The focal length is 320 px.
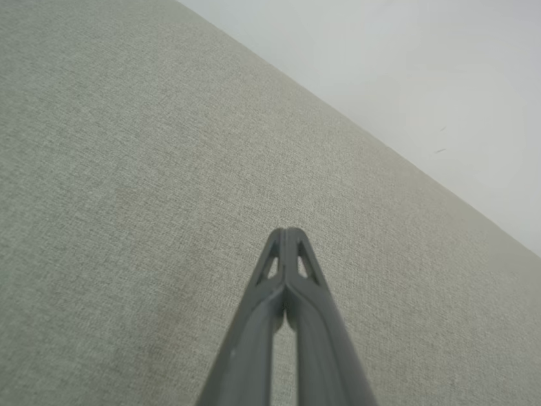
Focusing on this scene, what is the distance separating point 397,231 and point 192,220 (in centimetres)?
19.0

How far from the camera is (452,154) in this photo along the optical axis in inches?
24.17

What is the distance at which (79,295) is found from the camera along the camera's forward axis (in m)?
0.14

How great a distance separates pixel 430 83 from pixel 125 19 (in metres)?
0.49

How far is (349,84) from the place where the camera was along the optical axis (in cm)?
56.8

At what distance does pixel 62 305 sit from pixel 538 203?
2.762 ft

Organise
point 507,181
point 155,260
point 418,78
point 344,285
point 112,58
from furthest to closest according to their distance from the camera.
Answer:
point 507,181 → point 418,78 → point 112,58 → point 344,285 → point 155,260

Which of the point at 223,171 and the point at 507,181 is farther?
the point at 507,181

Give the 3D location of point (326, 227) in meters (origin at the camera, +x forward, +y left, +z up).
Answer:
(0.239, -0.042, -0.018)

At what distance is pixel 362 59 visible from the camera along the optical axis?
53.7cm

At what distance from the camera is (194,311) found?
0.537ft

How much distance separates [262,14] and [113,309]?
1.726 ft

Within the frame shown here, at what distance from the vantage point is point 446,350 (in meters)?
0.23

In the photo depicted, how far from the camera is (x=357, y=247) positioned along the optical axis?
24.3cm

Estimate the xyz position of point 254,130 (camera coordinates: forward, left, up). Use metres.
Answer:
(0.268, 0.014, 0.061)

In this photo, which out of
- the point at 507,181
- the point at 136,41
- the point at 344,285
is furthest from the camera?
the point at 507,181

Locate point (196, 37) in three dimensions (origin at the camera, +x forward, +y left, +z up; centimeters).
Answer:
(33.0, 7.7, 17.3)

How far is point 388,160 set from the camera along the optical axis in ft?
1.28

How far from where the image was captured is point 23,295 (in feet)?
0.44

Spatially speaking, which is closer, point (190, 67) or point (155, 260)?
point (155, 260)

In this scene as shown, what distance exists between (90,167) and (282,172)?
13.3 cm

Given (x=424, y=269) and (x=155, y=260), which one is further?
(x=424, y=269)

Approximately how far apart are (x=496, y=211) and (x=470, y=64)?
0.35 m
